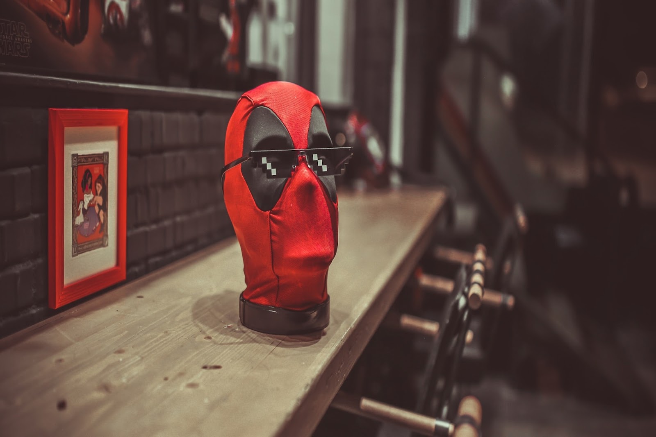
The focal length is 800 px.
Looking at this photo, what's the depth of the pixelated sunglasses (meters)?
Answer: 0.973 meters
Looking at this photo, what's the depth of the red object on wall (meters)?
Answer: 1.111 meters
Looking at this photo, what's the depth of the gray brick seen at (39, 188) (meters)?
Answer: 1.038 meters
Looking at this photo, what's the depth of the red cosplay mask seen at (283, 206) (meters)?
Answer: 0.975 meters
